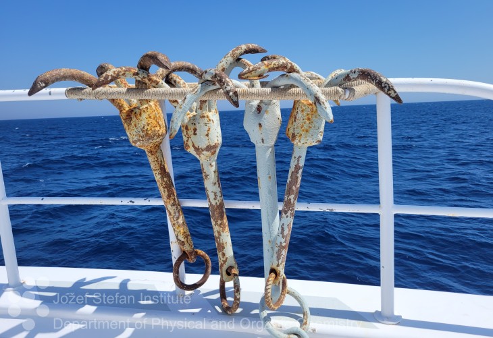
How far away does pixel (272, 230) sit from the point where this was shot?
[A] 94 centimeters
[B] 50 centimeters
[C] 27 centimeters
[D] 176 centimeters
D
How long would a straight line from the anchor shank located at (218, 216) to the vertical railing post located at (386, 212) be?
[A] 37 centimeters
[B] 59 centimeters
[C] 94 centimeters
[D] 150 centimeters
B
Need depth of the anchor shank located at (218, 216) from the camera.
[A] 96 centimeters
[B] 183 centimeters
B
Estimate depth: the metal ring at anchor end located at (235, 291).
[A] 189 centimeters
[B] 397 centimeters
A
